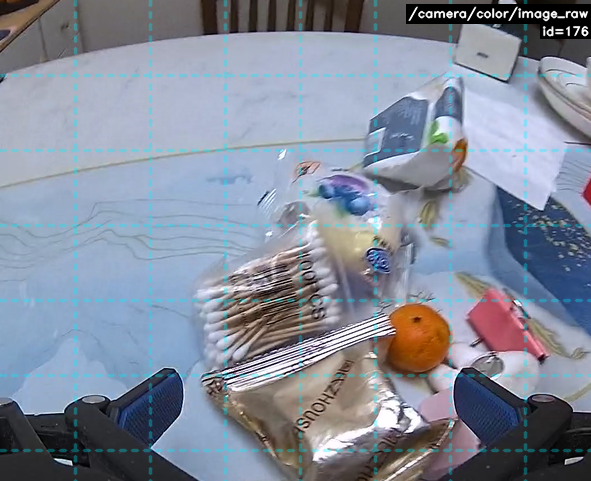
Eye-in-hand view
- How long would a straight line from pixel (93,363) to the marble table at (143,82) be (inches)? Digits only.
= 14.0
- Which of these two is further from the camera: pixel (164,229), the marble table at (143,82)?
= marble table at (143,82)
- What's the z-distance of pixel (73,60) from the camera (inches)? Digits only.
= 20.4
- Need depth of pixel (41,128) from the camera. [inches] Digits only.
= 15.2
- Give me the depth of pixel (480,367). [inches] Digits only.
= 7.5
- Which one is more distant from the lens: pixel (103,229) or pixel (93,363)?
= pixel (103,229)
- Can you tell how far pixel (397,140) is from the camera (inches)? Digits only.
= 12.3
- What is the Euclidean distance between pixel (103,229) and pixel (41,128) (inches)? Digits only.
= 8.1
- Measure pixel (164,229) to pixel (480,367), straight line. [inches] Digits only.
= 8.7
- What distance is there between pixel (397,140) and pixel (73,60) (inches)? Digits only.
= 19.2
